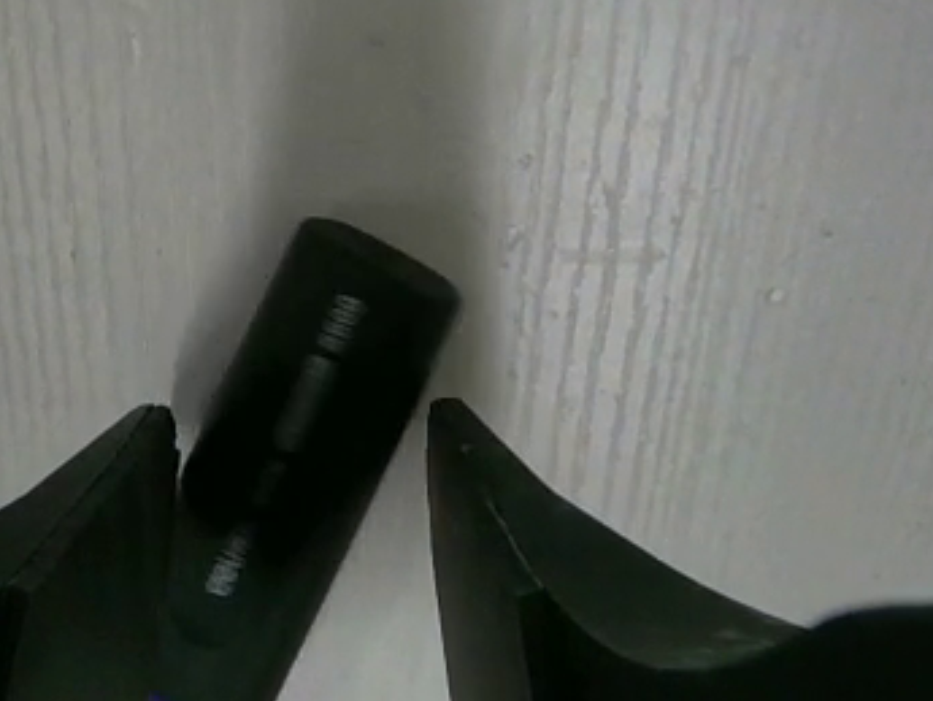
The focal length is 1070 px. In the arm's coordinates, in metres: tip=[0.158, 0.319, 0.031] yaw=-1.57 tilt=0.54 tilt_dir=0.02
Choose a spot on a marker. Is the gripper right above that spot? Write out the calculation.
Marker: pixel (301, 442)
Where the gripper would land: (300, 424)
Gap right in the image ≈ 0.001 m
Gap up in the image ≈ 0.004 m
Image right, in the arm's axes = (cos(yaw), sin(yaw)) = (cos(-1.57), sin(-1.57)) = (0.001, -1.000)
Image up, in the arm's axes = (-sin(yaw), cos(yaw)) = (1.000, 0.001)
Move = gap right × image right + gap up × image up = 0.001 × (0.001, -1.000) + 0.004 × (1.000, 0.001) = (0.004, -0.001) m
Target = tip + move = (0.158, 0.319) + (0.004, -0.001) = (0.162, 0.318) m
Distance to move = √(0.004² + (-0.001)²) = 0.004 m
Lined up (within 0.02 m)? 0.004 < 0.02, so yes
